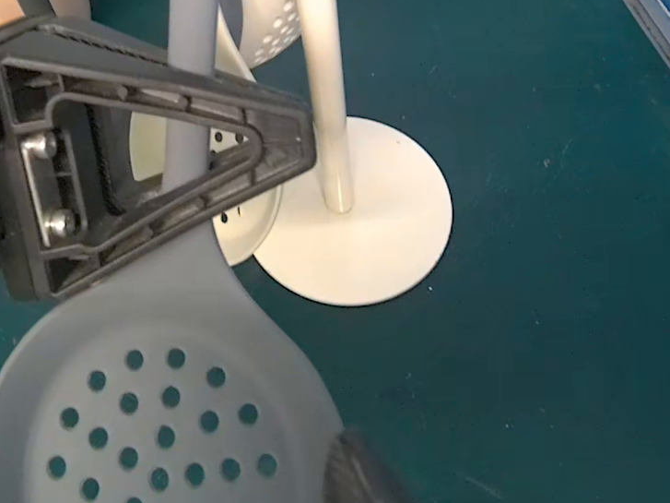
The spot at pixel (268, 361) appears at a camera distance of 7 in.
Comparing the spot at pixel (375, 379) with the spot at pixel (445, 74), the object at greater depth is the spot at pixel (445, 74).
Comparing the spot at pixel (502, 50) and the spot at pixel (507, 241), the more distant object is the spot at pixel (502, 50).
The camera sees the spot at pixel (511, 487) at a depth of 15 in.
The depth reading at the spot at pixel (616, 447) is 16 in.
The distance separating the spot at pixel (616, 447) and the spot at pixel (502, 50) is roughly 10 in.
